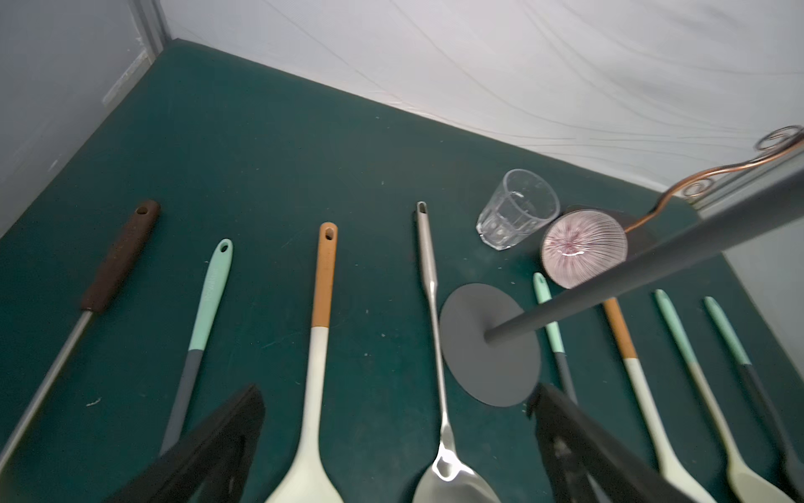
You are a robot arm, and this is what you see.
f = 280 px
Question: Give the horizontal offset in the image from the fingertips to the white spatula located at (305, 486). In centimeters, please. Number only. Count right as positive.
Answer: -7.6

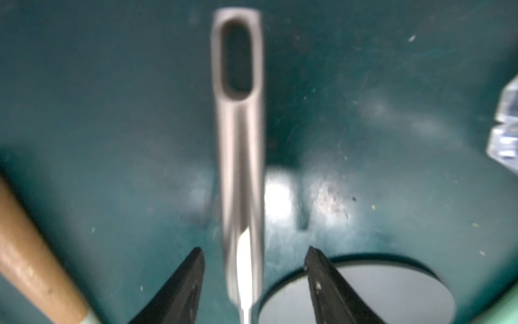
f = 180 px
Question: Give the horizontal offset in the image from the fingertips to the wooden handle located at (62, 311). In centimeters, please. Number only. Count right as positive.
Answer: -13.3

